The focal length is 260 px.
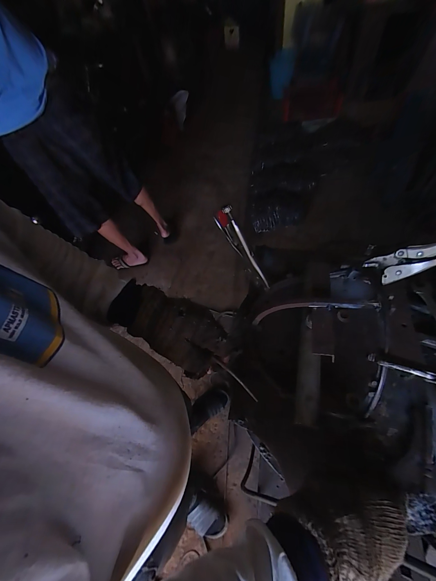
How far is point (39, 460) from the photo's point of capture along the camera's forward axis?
18.1cm

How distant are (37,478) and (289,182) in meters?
2.101

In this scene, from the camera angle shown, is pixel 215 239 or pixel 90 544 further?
pixel 215 239

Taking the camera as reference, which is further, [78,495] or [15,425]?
[78,495]

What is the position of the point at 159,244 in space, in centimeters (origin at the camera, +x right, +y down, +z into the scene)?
(-39.5, -31.3, 176.2)

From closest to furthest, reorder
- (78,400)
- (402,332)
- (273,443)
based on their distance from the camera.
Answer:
(78,400) < (273,443) < (402,332)

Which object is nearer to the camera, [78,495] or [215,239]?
[78,495]

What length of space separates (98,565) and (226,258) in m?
1.582

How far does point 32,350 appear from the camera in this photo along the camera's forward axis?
185 millimetres

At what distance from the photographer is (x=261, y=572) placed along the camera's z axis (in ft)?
0.727

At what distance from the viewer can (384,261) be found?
1.267 ft

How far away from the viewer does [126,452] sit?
0.228 metres

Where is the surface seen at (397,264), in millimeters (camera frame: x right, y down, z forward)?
(264, -38, 384)

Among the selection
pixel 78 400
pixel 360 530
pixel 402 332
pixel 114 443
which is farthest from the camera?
pixel 402 332

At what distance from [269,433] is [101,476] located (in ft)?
0.807

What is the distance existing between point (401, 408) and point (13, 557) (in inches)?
17.56

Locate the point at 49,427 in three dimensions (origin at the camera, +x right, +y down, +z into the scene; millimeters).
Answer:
(-121, 99, 187)

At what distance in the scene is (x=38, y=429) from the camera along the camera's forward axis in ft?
0.599

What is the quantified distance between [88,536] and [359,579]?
243mm

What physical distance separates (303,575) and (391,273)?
0.373 metres

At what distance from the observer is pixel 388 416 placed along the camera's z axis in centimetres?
37.6

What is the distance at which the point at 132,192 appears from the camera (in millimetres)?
1322

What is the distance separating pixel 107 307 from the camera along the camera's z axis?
0.350m
